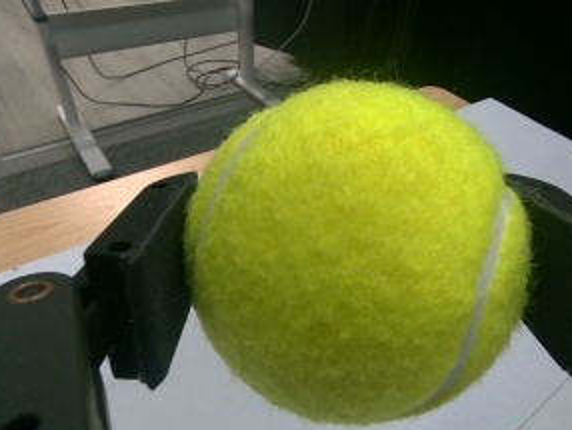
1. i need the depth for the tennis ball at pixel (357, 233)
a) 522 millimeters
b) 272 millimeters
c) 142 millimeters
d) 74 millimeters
d
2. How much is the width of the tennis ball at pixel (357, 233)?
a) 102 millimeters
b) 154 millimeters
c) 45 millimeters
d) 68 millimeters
d
